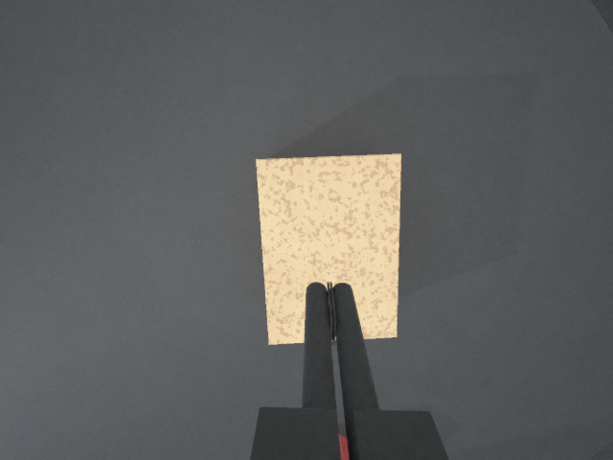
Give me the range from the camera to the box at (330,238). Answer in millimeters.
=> 213 mm
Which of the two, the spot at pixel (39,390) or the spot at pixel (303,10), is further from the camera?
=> the spot at pixel (39,390)
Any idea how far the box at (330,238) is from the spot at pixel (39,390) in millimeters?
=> 310 mm
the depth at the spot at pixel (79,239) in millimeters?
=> 262 mm
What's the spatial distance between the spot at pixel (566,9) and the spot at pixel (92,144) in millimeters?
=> 385 mm
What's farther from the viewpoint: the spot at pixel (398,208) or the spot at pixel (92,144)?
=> the spot at pixel (92,144)
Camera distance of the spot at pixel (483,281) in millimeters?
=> 286 mm
